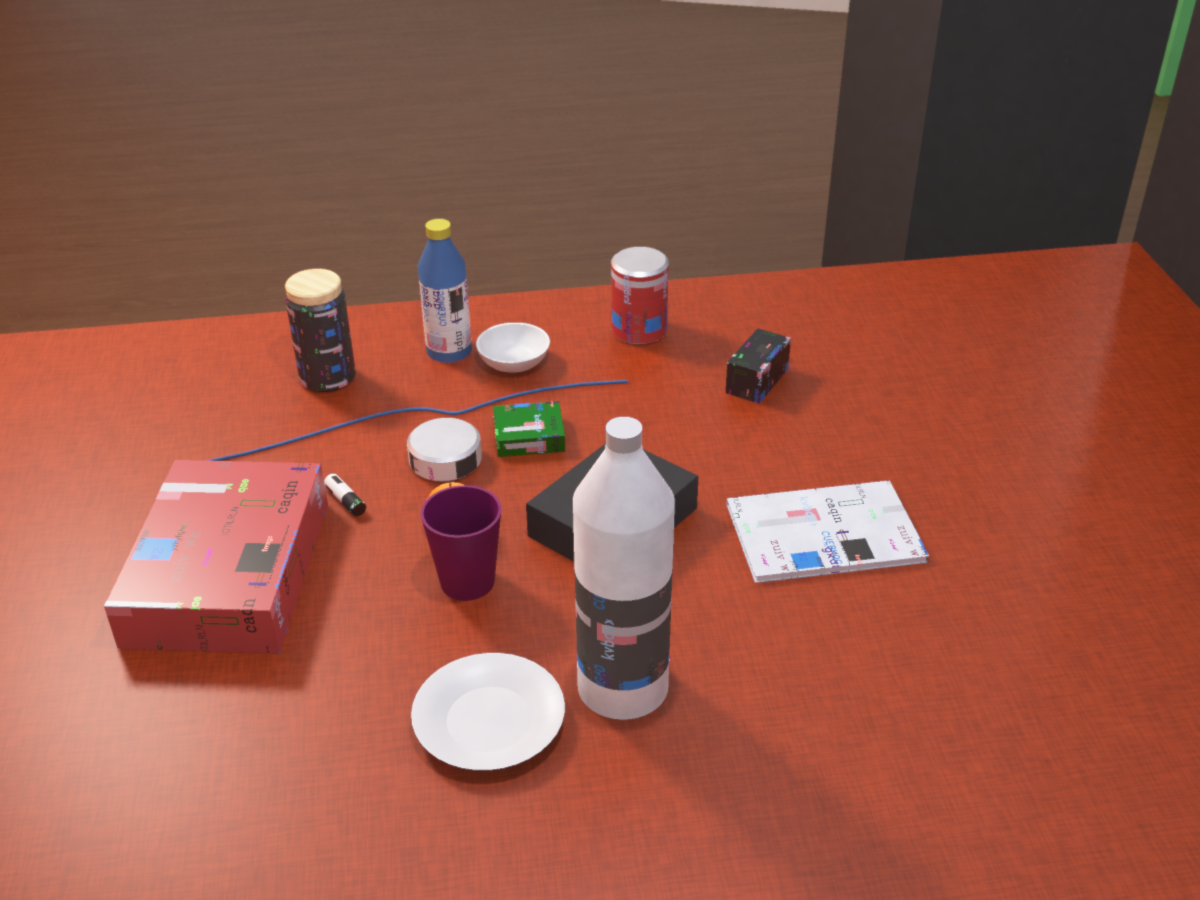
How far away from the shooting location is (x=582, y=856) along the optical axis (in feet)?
3.78

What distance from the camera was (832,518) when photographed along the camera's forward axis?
4.874 feet

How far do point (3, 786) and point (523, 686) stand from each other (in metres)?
0.48

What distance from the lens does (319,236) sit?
339.8 centimetres

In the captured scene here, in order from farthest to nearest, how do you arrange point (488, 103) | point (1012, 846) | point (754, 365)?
point (488, 103) > point (754, 365) > point (1012, 846)

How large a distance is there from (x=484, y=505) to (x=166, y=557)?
0.33 m

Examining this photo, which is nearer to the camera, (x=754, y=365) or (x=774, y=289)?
(x=754, y=365)

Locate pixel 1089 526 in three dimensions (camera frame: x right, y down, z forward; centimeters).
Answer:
(53.9, 8.4, 148.7)

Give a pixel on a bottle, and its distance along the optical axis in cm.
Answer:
[444, 296], 169.1 cm

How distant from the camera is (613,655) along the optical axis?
122.2 cm

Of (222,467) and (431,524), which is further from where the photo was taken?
(222,467)

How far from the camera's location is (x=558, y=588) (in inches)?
55.71

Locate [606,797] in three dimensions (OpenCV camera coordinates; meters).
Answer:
(0.006, 0.310, 1.202)

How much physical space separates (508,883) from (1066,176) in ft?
6.53

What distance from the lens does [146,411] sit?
1.67 m

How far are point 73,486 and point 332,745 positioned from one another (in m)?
0.53

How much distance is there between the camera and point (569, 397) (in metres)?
1.69

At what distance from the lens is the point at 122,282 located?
3.23 m

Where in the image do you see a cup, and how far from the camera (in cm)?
(463, 554), 135.0 cm
